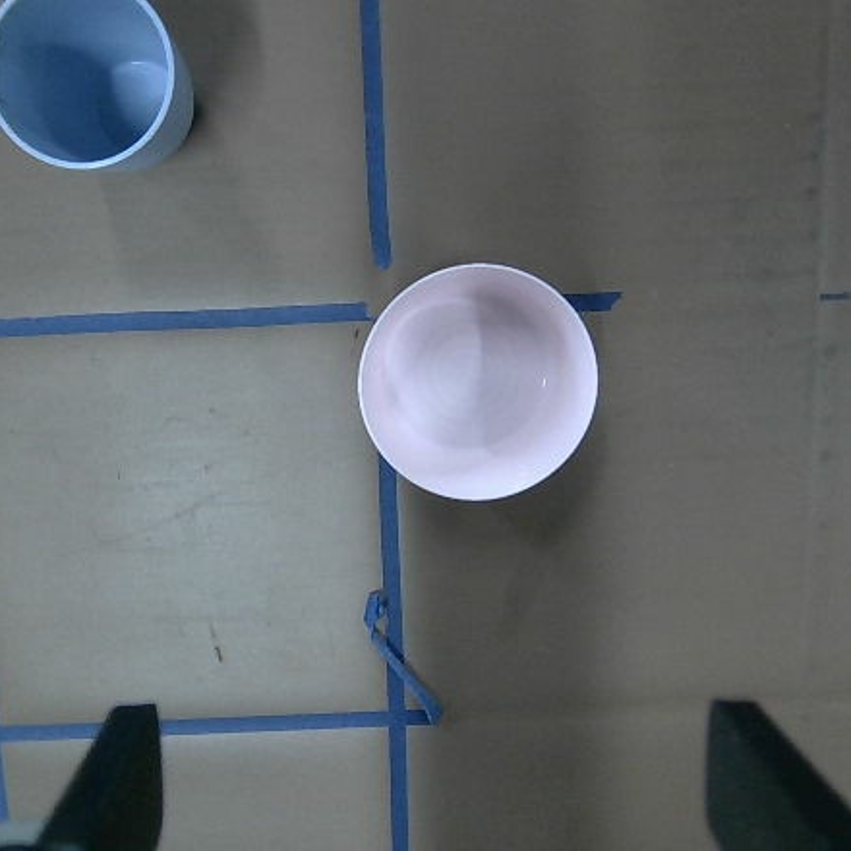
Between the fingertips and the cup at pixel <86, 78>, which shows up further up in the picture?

the cup at pixel <86, 78>

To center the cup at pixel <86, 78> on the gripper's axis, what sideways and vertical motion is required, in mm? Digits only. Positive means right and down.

-155, -183

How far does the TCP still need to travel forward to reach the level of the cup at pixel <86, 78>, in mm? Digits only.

310

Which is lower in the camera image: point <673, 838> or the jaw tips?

point <673, 838>

